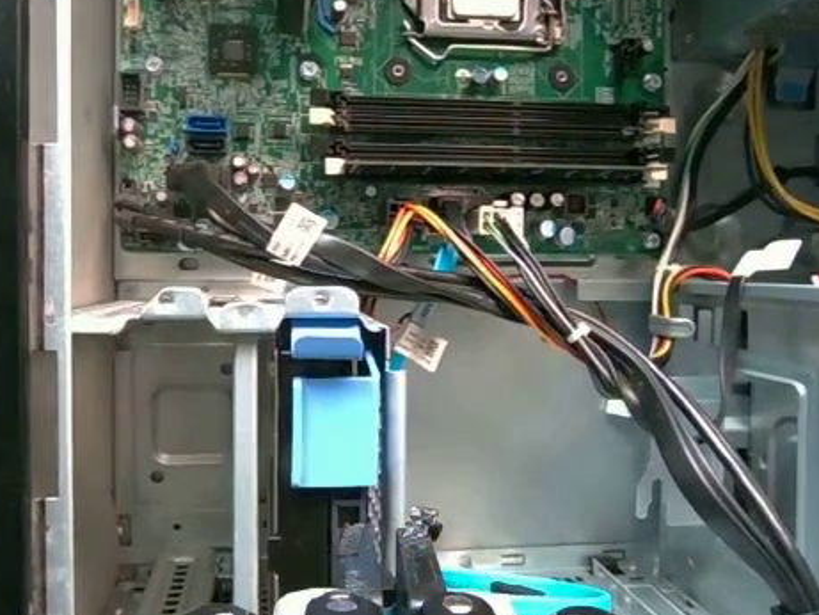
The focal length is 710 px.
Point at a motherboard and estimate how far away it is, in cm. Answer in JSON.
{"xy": [368, 31], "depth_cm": 30.5}
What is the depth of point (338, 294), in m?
0.166
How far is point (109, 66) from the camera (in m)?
0.284
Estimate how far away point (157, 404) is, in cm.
31.3
